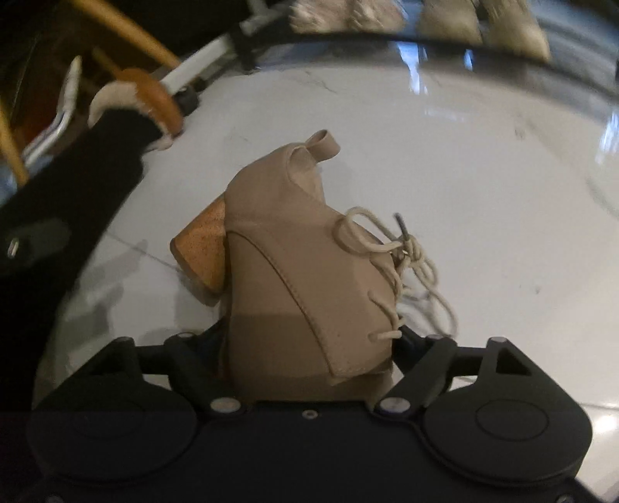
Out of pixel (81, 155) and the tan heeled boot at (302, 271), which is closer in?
Between pixel (81, 155) and the tan heeled boot at (302, 271), the one more in the foreground is the tan heeled boot at (302, 271).
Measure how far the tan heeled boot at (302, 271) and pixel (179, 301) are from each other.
From the tan heeled boot at (302, 271) to pixel (179, 301) it is 5.3 inches.
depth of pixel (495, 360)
The depth of pixel (495, 360) is 2.8 inches.
